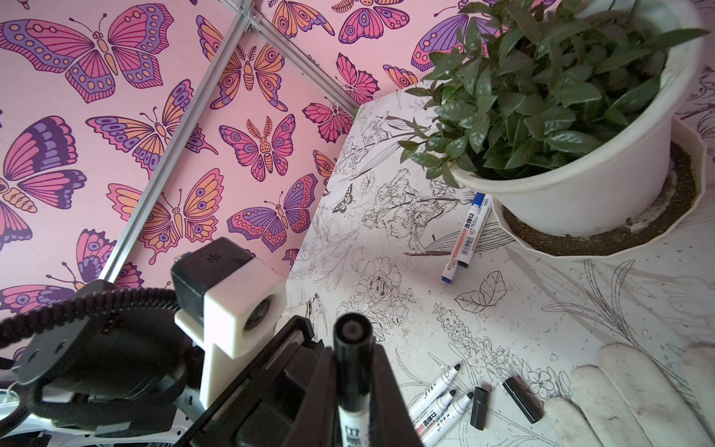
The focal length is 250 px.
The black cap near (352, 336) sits 7.9 cm from the camera.
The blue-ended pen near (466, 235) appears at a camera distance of 34.5 cm.
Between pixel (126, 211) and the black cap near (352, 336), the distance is 73.8 cm.
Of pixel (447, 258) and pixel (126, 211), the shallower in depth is pixel (447, 258).
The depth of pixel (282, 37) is 69.7 cm.
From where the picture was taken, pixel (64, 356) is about 13.4 cm away.
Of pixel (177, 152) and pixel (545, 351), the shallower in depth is pixel (545, 351).
